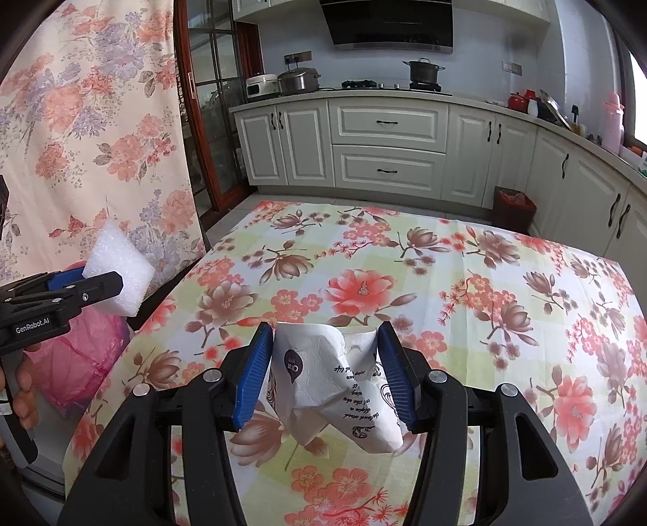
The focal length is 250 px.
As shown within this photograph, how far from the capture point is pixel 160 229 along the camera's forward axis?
55.2 cm

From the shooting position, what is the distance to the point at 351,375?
9.1 cm

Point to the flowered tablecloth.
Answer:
[424, 274]

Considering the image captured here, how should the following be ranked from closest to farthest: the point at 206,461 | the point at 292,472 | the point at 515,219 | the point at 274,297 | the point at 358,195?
1. the point at 206,461
2. the point at 292,472
3. the point at 274,297
4. the point at 515,219
5. the point at 358,195

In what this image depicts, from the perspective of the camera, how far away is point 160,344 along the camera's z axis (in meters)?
0.245

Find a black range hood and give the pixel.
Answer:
(390,22)

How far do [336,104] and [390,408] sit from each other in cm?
162.5

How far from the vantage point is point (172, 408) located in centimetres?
5.9

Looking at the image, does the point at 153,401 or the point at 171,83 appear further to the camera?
the point at 171,83

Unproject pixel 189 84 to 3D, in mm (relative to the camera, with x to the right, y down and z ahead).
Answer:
(-954, -1285, 1207)

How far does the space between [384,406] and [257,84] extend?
6.926ft

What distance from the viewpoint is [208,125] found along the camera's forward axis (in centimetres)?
162.8

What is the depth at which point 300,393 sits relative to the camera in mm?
89

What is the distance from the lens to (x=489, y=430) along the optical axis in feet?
0.172

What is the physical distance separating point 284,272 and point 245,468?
233 millimetres

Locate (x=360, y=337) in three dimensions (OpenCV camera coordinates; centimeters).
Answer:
(1.6, 3.1, 10.7)

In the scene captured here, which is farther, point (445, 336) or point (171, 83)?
point (171, 83)

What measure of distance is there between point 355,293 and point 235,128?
2196mm

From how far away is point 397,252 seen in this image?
32.7 centimetres
